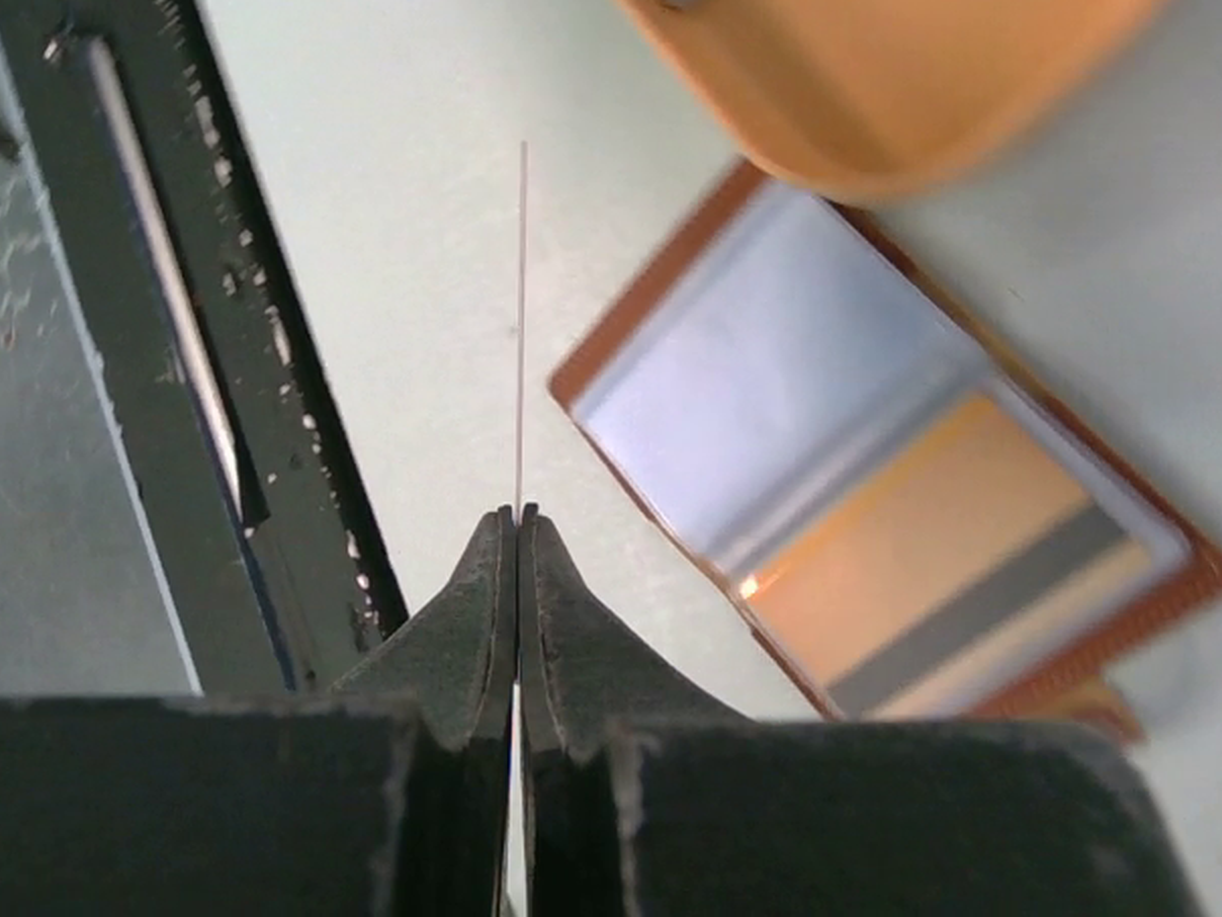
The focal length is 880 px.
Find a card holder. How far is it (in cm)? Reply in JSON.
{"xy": [933, 541], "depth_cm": 22.3}
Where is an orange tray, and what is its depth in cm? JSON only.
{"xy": [875, 61], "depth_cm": 22.2}
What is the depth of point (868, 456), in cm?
22.9
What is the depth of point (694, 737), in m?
0.032
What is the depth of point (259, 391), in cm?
36.2
